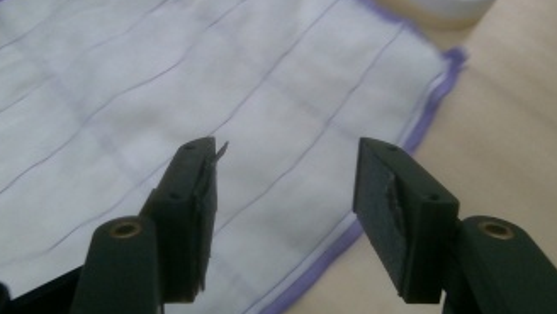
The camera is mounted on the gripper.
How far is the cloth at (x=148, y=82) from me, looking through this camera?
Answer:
20.2 centimetres
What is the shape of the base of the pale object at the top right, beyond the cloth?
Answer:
Rounded
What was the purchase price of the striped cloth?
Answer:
The price of the cloth cannot be determined from the photo.
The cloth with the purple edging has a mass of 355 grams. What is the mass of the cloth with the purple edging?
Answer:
The cloth has a mass of 355 grams.
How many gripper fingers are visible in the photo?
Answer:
There are two gripper fingers visible.
